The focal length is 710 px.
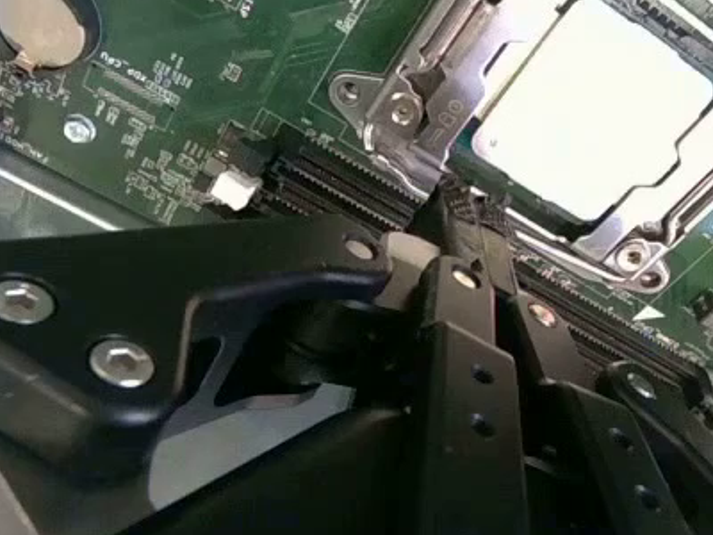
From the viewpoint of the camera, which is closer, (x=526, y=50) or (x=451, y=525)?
(x=451, y=525)

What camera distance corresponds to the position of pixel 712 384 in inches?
7.81

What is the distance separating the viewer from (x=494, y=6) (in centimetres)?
14.5

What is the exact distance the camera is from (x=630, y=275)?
0.590ft

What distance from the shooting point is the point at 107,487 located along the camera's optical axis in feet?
0.235

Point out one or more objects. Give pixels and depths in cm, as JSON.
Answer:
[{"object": "cpu cover", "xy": [441, 65], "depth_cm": 15.3}]

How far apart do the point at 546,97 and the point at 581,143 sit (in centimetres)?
1.4

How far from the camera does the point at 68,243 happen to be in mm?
84

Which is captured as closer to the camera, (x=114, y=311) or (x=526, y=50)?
(x=114, y=311)

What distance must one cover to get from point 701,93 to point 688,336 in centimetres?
7.8

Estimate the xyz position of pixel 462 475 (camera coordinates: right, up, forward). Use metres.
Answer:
(0.011, -0.021, 0.072)

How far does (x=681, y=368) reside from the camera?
0.644 feet

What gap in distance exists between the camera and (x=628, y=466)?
8.5cm

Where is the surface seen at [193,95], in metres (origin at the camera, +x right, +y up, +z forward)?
(-0.039, 0.041, 0.173)

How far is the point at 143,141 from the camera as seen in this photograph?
18.2 cm

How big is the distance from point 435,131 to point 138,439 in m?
0.111

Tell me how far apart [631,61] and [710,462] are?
8.5cm

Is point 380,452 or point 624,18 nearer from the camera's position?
point 380,452
